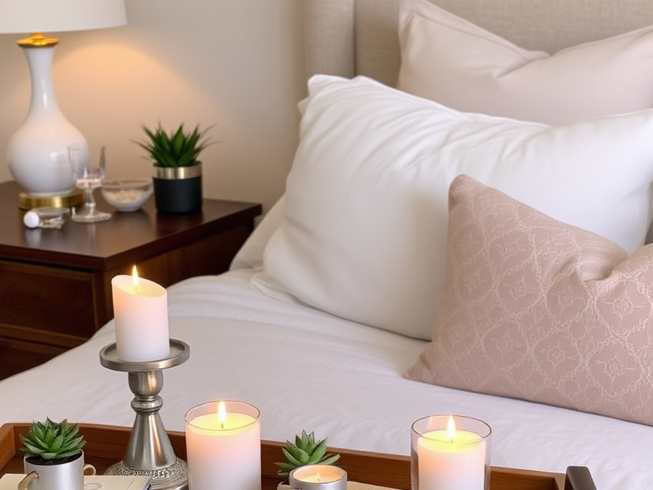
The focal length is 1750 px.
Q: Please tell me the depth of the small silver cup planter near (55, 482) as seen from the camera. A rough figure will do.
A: approx. 1.6 metres
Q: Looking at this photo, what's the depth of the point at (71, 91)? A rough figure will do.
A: approx. 3.5 metres
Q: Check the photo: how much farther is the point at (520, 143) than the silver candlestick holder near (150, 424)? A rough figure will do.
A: approx. 0.5 metres
